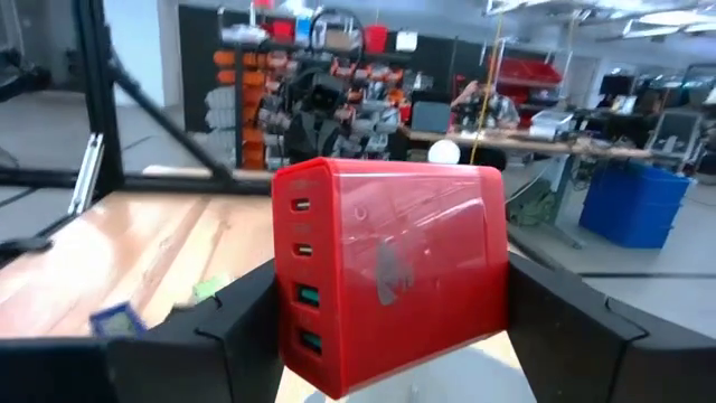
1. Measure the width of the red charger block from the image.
Around 5.8 cm
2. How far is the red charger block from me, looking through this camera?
Around 7.7 cm
